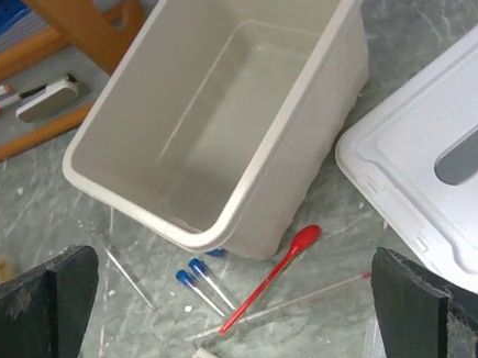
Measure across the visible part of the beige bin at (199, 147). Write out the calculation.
Actual size ≈ 22.6 cm
Edge pixels: (139, 34), (335, 136)
Size in the image = sqrt((335 - 139)^2 + (136 - 34)^2) = 221 px
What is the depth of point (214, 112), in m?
0.593
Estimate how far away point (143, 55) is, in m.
0.494
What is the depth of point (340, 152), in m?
0.498
